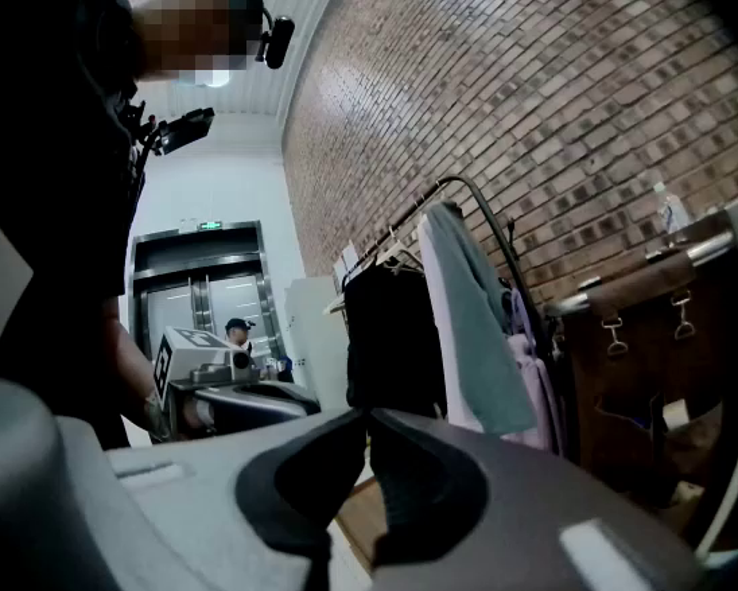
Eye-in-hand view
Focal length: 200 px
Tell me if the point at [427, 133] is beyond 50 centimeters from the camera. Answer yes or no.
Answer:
Yes
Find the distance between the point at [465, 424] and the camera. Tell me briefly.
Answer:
About 38 centimeters.
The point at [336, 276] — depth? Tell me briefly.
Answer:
Roughly 198 centimeters from the viewpoint.
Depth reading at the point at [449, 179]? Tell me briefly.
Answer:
It's 61 centimeters away.
